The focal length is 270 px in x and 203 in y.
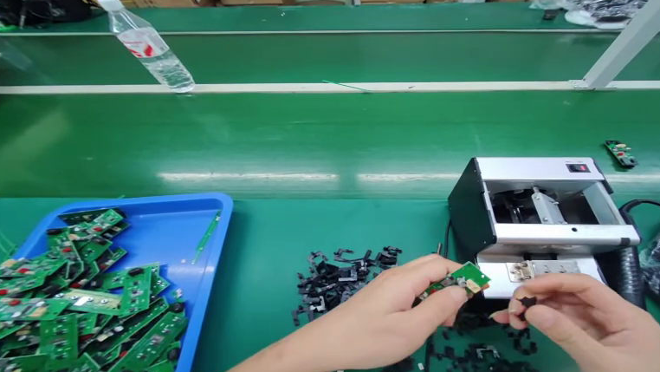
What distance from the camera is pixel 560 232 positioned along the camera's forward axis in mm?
208

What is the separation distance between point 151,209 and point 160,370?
27.8cm

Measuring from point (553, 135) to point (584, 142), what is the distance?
0.194 ft

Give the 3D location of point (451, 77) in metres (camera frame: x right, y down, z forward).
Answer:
(0.551, -0.658, 1.170)

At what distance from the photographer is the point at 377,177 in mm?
465

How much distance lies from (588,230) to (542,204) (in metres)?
0.049

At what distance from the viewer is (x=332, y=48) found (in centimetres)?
122.9

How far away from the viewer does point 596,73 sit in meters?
0.528

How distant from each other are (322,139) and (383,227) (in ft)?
0.917

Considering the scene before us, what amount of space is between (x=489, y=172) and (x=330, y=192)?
0.258 meters

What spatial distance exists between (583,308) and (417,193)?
27.8cm

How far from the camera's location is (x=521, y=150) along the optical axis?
0.462 meters

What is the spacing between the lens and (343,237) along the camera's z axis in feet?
1.299

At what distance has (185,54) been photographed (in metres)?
1.477

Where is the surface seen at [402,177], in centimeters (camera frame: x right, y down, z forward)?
(12.7, -2.0, 45.8)

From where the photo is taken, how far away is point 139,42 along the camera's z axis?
0.627 m

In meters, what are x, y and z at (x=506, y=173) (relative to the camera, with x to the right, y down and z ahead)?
(0.180, -0.017, 0.253)

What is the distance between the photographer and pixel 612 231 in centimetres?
19.9
